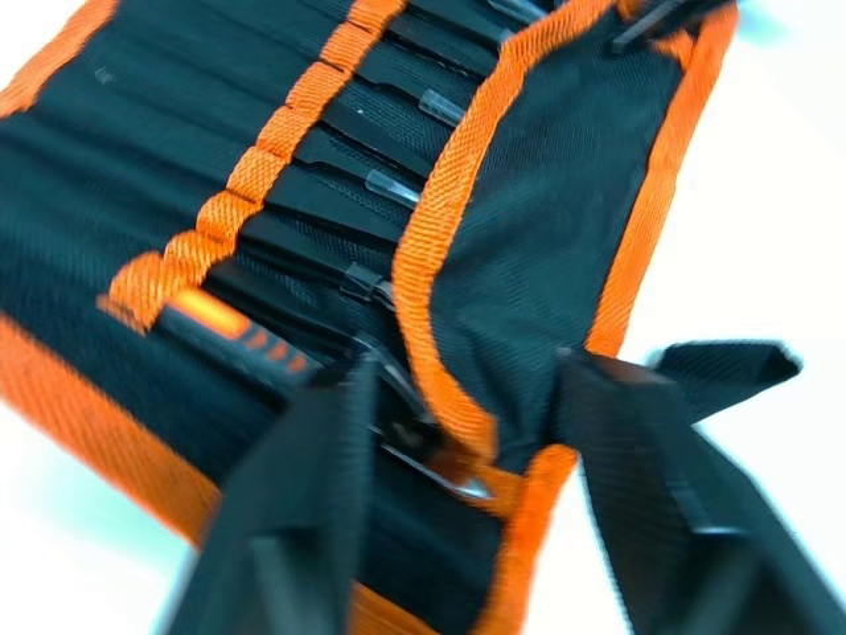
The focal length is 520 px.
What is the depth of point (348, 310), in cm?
12.0
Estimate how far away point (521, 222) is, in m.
0.13
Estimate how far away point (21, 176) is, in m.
0.12
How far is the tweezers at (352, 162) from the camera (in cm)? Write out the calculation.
Physical size ≈ 3.2 cm
Edge pixels: (301, 141), (418, 190)
Size in pixels = √((418 − 301)² + (190 − 141)²) = 127 px
Depth = focal length × physical size / size in pixels = 520 × 3.2 / 127 = 13.1 cm
